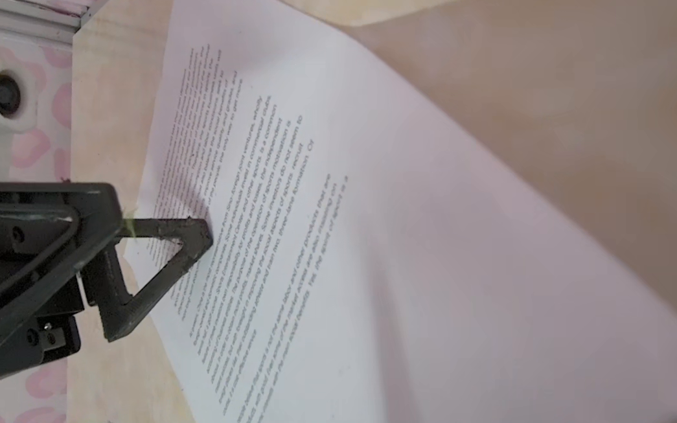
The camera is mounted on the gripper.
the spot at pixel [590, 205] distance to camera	4.1 inches
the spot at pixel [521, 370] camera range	4.5 inches
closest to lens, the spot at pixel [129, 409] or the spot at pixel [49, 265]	The spot at pixel [49, 265]
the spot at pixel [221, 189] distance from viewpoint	8.7 inches
